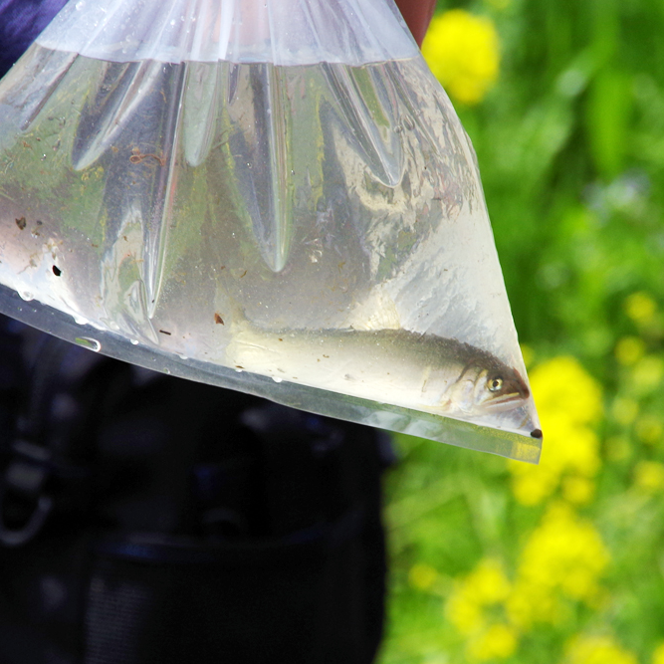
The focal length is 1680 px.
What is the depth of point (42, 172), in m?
0.596
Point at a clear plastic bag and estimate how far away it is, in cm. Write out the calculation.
Position in the image: (237, 184)
Endpoints: (8, 75), (514, 332)
Span in the image = √((514 − 8)² + (332 − 75)²) = 568 px
True span ≈ 20.0 cm
Distance from the camera = focal length × true span ÷ span in the image = 1680 × 20.0 ÷ 568 = 59.2 cm
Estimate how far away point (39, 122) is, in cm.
59.9
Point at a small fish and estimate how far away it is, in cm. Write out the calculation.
Position in the image: (388, 368)
Endpoints: (229, 344), (530, 392)
Span in the image = √((530 − 229)² + (392 − 344)²) = 305 px
True span ≈ 10.4 cm
Distance from the camera = focal length × true span ÷ span in the image = 1680 × 10.4 ÷ 305 = 57.3 cm
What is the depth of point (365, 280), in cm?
58.3
